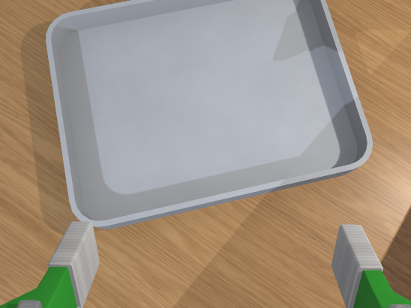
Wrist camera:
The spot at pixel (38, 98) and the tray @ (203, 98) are 15 centimeters apart.
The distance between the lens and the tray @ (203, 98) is 34 centimeters.
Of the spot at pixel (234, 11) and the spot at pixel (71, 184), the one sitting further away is the spot at pixel (234, 11).
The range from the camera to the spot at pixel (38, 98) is 35 centimeters.
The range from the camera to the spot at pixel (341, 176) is 33 centimeters.
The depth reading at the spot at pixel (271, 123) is 34 centimeters.
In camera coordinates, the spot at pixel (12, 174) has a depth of 33 centimeters.
